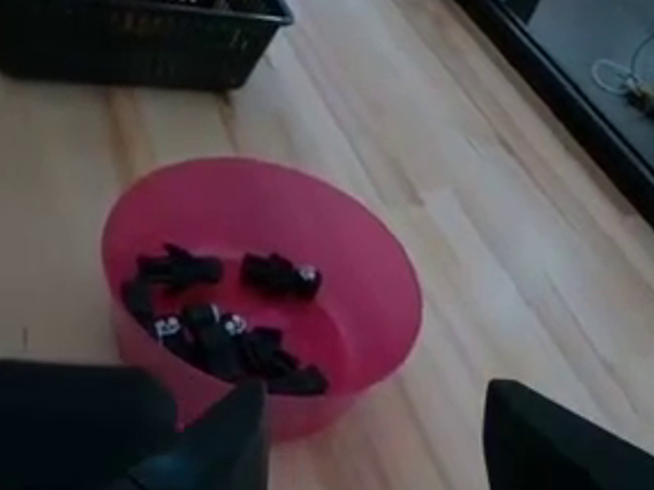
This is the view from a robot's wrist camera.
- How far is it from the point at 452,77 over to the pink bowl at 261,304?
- 0.278 m
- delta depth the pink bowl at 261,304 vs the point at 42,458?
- 0.184 m
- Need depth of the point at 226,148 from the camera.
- 0.392 m
